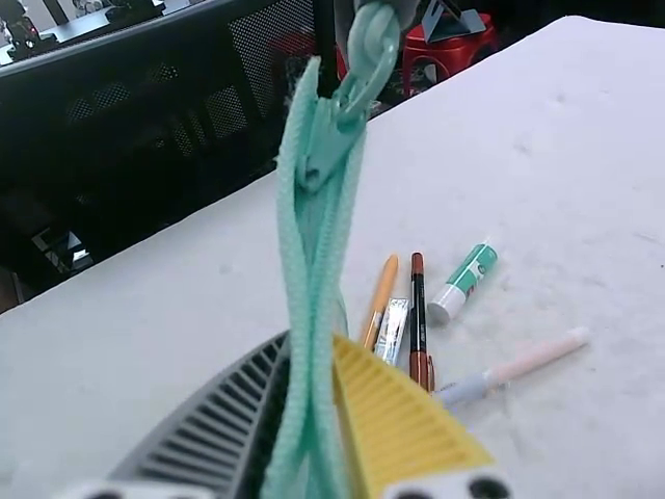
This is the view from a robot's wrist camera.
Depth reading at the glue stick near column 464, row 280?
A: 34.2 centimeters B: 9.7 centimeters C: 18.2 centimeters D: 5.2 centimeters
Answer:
A
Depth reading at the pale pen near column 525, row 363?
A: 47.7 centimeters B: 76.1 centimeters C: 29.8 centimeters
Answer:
C
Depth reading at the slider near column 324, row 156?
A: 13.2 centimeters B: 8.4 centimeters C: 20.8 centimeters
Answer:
A
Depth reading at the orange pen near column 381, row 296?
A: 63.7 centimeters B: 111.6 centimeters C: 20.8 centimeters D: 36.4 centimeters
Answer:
D
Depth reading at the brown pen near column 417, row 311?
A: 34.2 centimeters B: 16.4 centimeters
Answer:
A
